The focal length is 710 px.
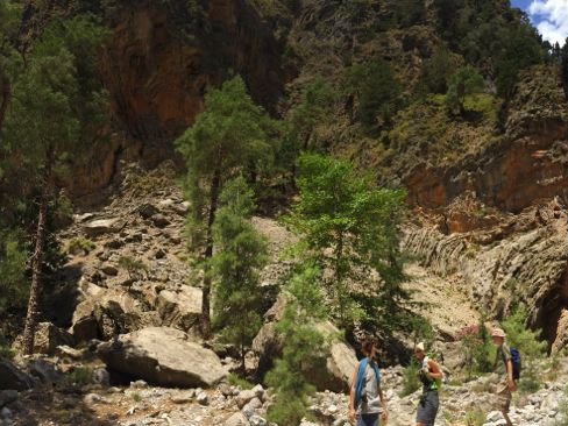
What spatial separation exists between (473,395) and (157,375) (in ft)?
25.1

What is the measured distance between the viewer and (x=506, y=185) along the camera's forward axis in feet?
110

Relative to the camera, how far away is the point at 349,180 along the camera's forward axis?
22846mm

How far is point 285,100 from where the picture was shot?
59.7 meters

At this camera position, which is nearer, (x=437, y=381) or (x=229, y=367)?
(x=437, y=381)

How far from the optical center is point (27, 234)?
25242mm

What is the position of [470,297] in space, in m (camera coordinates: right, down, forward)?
(8.20, 3.73, 31.81)

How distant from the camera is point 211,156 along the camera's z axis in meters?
25.1

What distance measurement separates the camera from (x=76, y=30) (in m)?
25.4

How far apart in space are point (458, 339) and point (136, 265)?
13.3 meters

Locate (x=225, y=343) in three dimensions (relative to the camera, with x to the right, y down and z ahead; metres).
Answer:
(-1.84, 4.01, 21.55)

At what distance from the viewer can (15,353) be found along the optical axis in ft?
70.7

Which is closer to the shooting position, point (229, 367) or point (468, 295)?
point (229, 367)

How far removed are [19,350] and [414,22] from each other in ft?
173

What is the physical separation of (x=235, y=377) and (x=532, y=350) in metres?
7.53

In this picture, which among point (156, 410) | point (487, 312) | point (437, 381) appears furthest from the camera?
point (487, 312)

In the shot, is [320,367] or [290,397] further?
[320,367]

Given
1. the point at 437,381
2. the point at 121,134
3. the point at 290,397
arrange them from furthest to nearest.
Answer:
the point at 121,134 → the point at 290,397 → the point at 437,381

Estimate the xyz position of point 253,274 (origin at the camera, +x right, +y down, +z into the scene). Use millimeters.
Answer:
(-940, 1789, 20685)

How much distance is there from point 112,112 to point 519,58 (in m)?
23.1

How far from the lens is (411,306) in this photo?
23256 mm

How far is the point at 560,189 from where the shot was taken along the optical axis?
106 ft

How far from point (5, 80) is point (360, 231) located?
11226 mm
